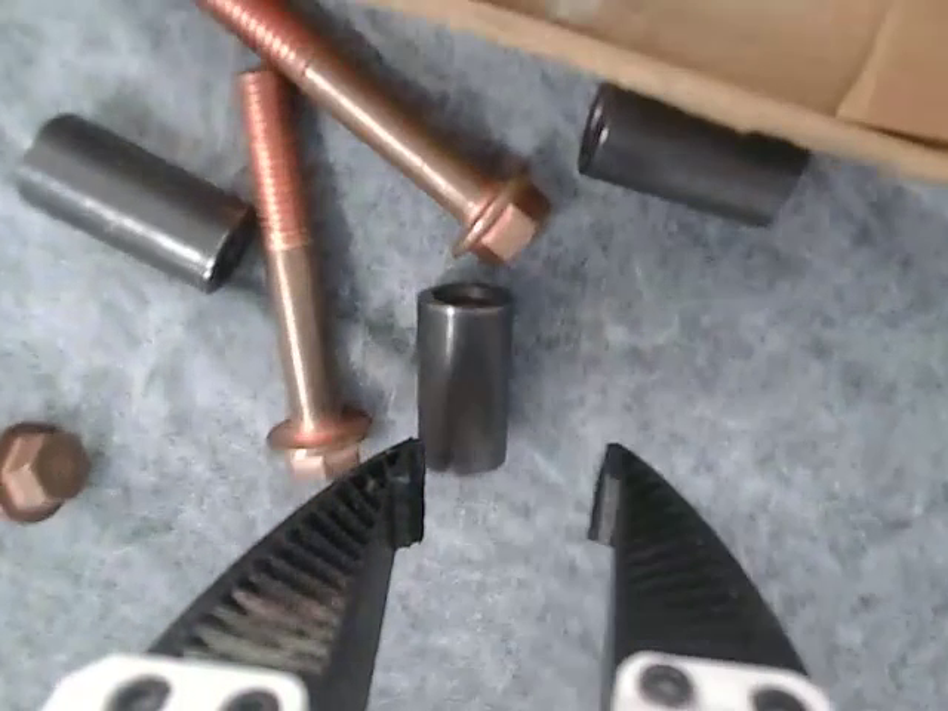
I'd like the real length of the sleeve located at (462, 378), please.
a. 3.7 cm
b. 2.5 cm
a
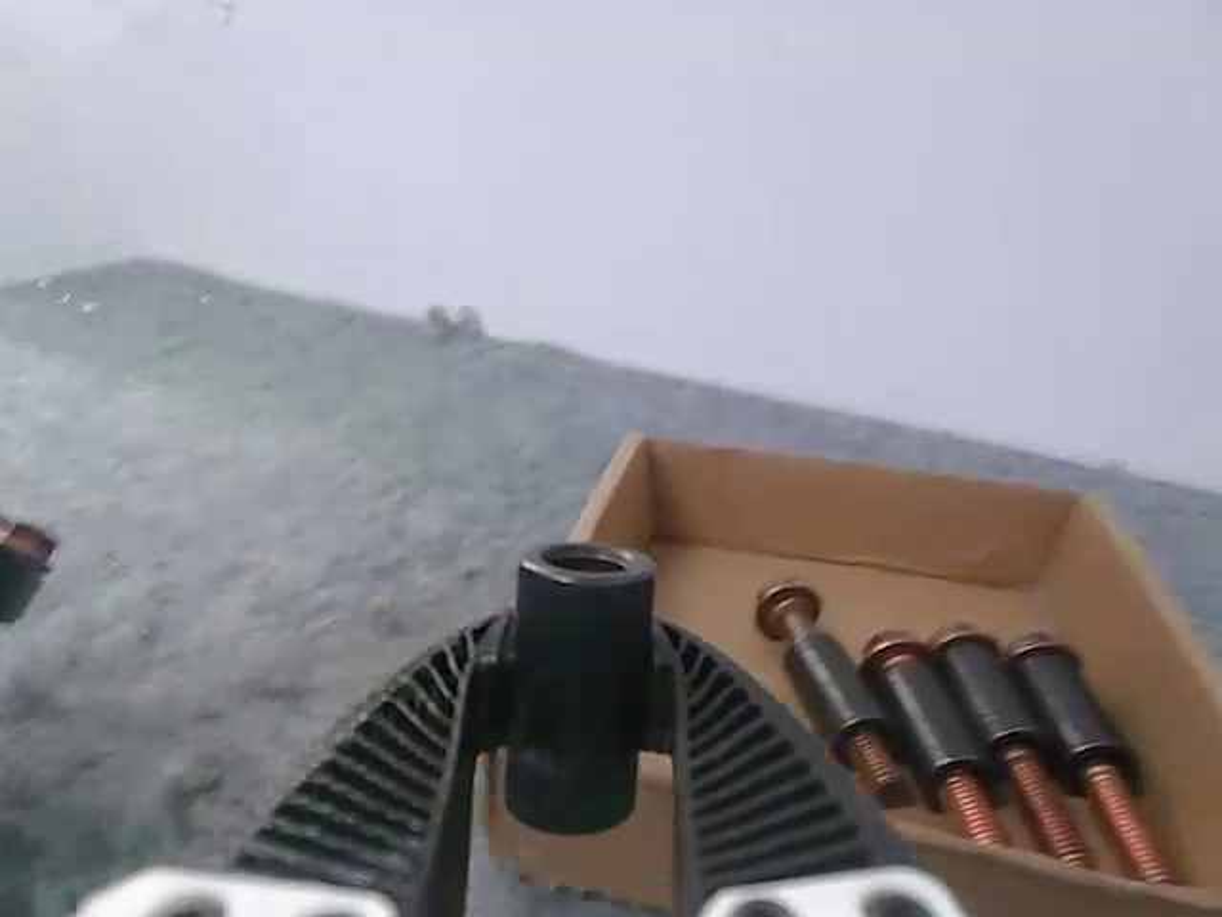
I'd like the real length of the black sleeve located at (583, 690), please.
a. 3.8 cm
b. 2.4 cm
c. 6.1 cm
a
